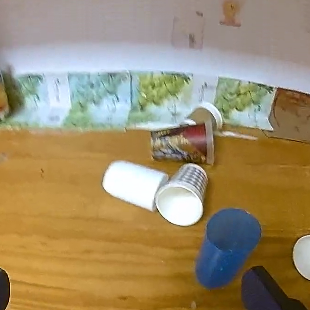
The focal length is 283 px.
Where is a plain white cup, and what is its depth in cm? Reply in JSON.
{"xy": [133, 184], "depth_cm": 42.6}
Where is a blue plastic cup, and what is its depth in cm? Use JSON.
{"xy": [226, 246], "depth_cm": 28.3}
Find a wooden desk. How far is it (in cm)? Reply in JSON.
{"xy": [28, 240], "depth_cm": 40.5}
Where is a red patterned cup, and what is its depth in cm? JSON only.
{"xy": [182, 144], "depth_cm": 49.3}
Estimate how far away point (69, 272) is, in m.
0.366
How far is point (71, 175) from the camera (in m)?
0.513
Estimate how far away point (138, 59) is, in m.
0.611
